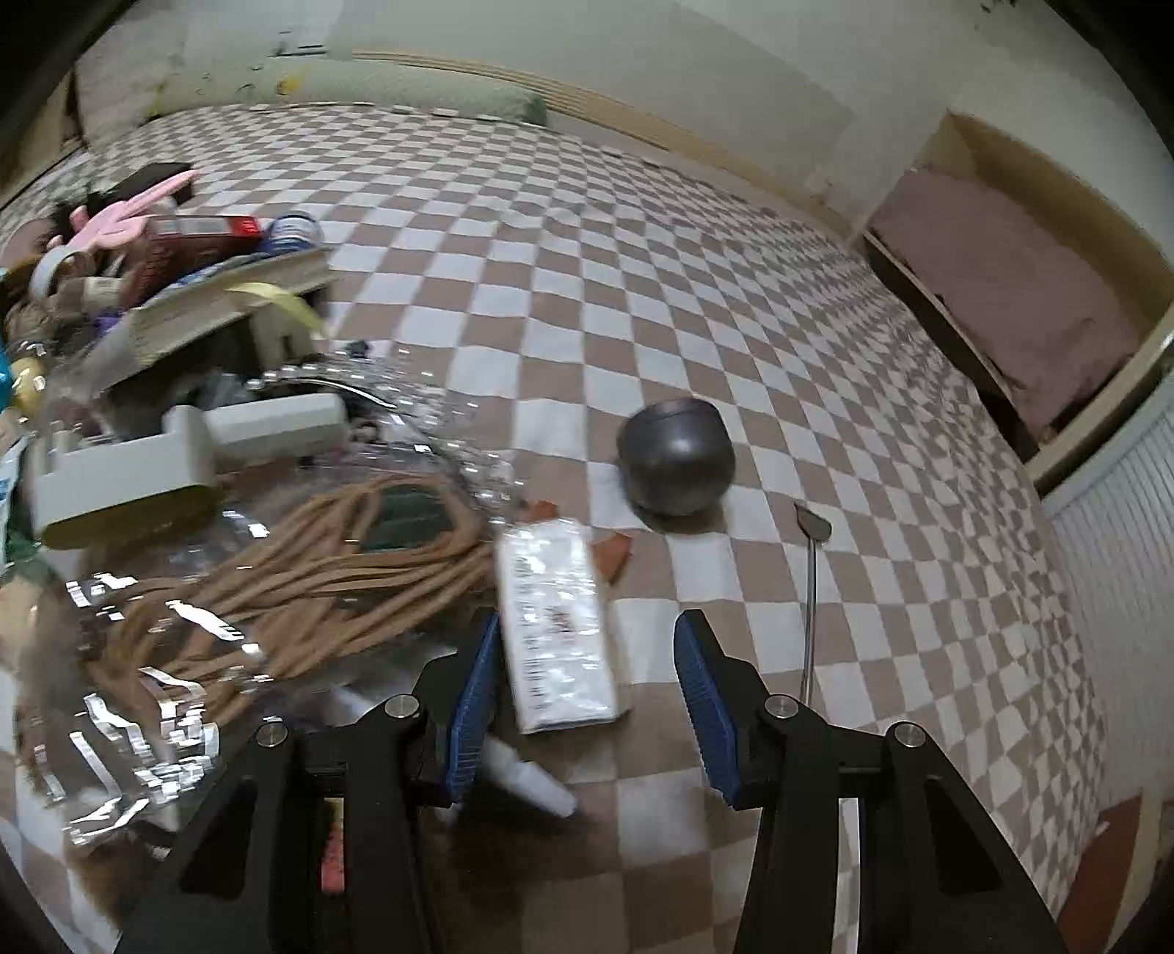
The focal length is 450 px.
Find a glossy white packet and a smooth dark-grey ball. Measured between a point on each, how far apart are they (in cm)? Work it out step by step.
Glossy white packet: at (558, 624), depth ≈ 10.5 cm
Smooth dark-grey ball: at (676, 456), depth ≈ 19.6 cm
Gap across the image ≈ 6.7 cm
Depth gap = 19.6 - 10.5 = 9.1 cm
Total distance = sqrt(gap across the image^2 + depth gap^2) = sqrt(6.7^2 + 9.1^2) = 11.3 cm
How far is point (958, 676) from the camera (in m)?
0.243
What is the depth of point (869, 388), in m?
0.440
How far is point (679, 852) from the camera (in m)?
0.135
